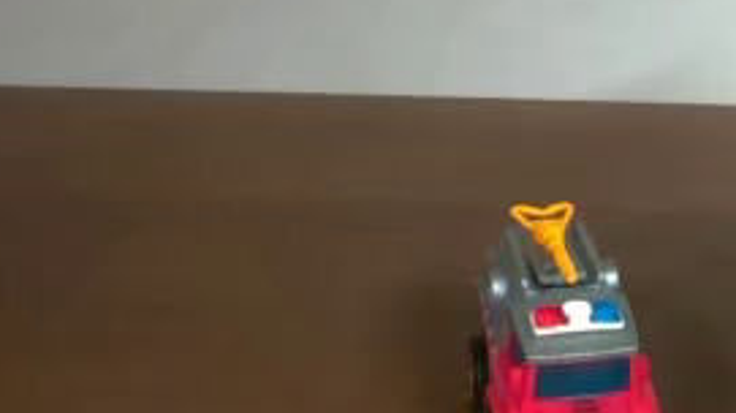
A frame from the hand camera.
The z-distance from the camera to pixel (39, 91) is 68 centimeters.
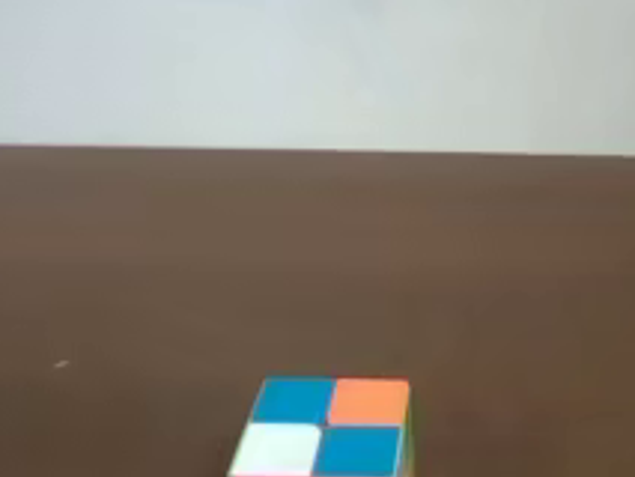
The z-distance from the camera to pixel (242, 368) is 43 centimeters.
